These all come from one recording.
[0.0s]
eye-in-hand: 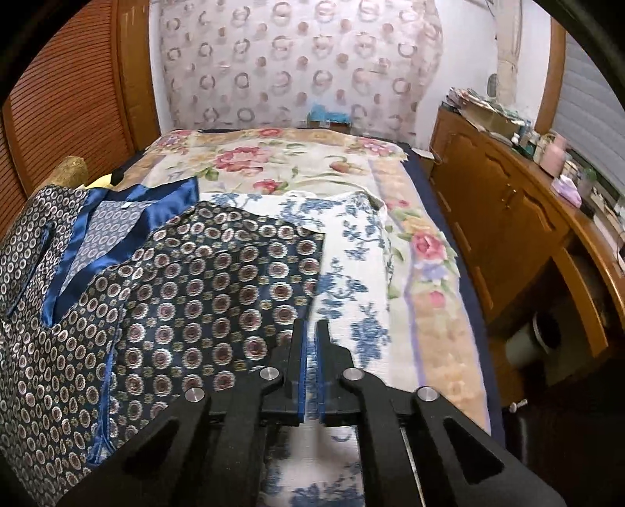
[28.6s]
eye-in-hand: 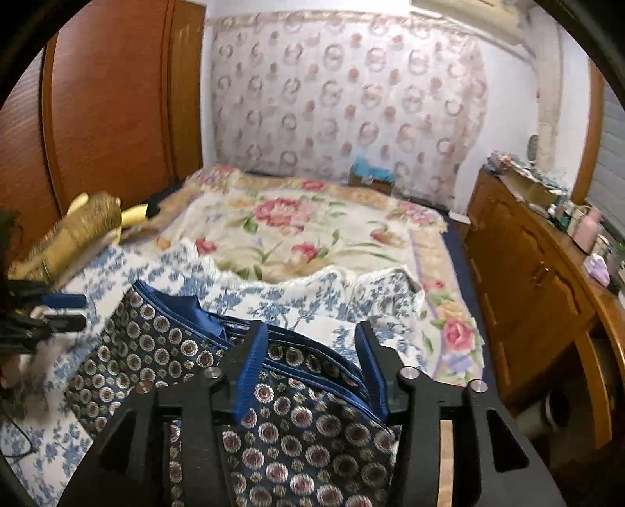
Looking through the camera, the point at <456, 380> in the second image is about 48.1 cm away.
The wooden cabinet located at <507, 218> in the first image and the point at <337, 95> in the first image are 144.1 cm apart.
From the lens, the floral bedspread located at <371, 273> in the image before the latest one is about 20.7 cm away.
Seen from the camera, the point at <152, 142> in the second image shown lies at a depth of 91.6 cm.
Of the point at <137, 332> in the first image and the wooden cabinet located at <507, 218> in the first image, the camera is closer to the point at <137, 332> in the first image.
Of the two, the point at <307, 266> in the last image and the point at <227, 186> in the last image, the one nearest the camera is the point at <307, 266> in the last image.
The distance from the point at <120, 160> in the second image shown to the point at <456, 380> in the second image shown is 148.0 cm.
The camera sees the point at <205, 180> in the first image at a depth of 80.4 cm.
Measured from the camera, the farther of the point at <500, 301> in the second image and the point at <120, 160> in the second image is the point at <500, 301> in the second image.
